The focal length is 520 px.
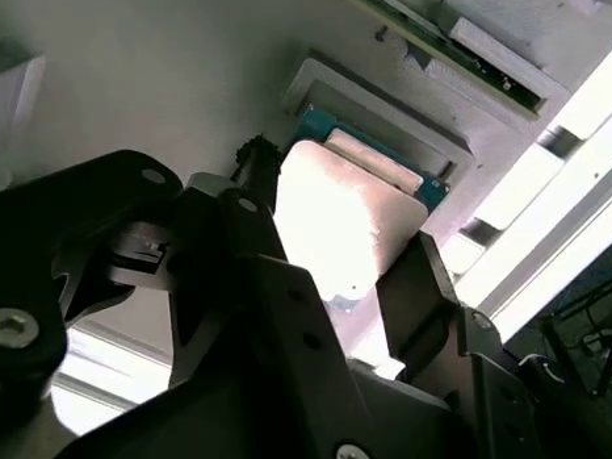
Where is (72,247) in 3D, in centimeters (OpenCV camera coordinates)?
(-3.9, 0.3, 8.5)

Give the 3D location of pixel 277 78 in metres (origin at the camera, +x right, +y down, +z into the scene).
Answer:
(-0.008, -0.045, 0.157)

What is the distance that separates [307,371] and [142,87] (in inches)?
4.60

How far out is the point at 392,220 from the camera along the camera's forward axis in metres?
0.148

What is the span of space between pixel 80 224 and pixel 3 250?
15 millimetres

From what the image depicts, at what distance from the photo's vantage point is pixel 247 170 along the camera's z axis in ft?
0.442

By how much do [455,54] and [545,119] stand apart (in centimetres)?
4.8

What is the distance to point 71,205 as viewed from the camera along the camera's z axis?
89 mm

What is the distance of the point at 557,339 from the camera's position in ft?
3.501

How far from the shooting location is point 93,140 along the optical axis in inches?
6.62

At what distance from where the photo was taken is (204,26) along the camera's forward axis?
15.0cm

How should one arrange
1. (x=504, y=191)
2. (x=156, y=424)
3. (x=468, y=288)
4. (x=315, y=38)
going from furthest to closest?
(x=468, y=288), (x=504, y=191), (x=315, y=38), (x=156, y=424)

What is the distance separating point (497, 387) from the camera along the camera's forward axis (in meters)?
0.094

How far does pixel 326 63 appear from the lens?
6.00 inches

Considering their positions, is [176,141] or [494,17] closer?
[494,17]

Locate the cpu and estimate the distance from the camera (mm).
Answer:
(330, 196), 143 mm

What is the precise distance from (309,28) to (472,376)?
0.104 meters

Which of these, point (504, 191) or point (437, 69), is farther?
point (504, 191)
